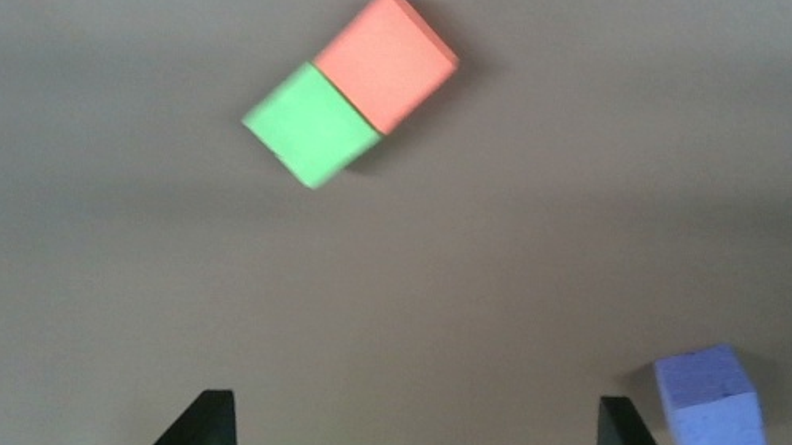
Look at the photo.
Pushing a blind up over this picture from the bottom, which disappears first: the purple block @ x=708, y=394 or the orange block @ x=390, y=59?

the purple block

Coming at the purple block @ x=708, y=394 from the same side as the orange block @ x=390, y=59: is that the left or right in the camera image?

left

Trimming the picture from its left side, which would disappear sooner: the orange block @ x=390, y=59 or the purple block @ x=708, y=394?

the orange block

